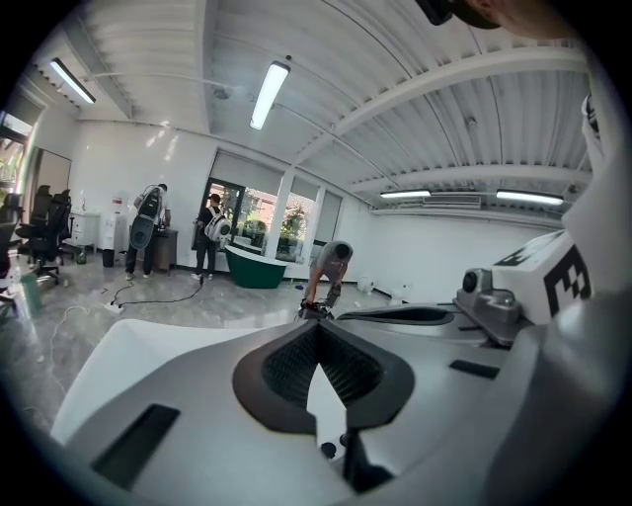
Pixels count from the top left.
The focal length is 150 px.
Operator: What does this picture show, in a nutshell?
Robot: It shows a wide fisheye view past a grey gripper into a white room with people, office chairs and a green tub.
Operator: Guess how far the spot at pixel (352,211) is from the lens. Use meters. Number only.
Robot: 4.42
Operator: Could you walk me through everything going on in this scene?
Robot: A fisheye view looks out over a grey gripper into a bright white room with a shiny grey floor, strip lights and a ribbed ceiling. Two people wearing backpack-like gear stand near the windows, while another person bends forward closer to the camera. Black office chairs are on the left, and a dark green tub sits below the windows.
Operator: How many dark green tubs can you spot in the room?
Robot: There is one dark green tub.
Operator: How much depth separates the tub near (256,271) from the spot at pixel (257,207) in meters? Number only.
Robot: 0.60
Operator: is the camera less than 1.5 m away from the spot at pixel (293,172)
Robot: no
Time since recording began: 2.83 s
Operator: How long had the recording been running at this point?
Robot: It had been running for 2.83 s.
Operator: I want the depth gap: how far behind the spot at pixel (368,134) is the spot at pixel (213,252) in meters? Number only.
Robot: 0.57
